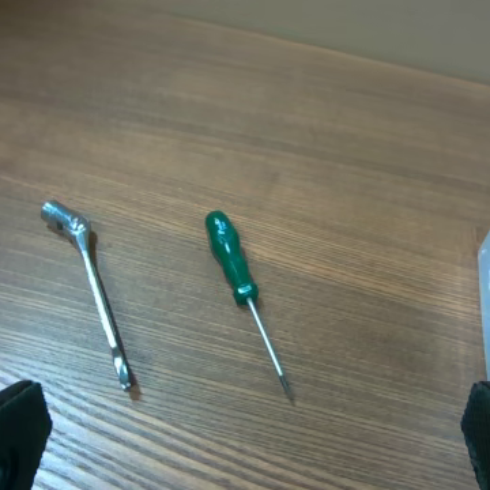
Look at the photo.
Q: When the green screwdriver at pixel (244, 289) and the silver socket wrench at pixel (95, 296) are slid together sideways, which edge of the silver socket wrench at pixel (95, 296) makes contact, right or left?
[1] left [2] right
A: [2] right
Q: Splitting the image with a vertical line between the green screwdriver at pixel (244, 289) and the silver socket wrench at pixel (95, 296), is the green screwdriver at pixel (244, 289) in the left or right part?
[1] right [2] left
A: [1] right
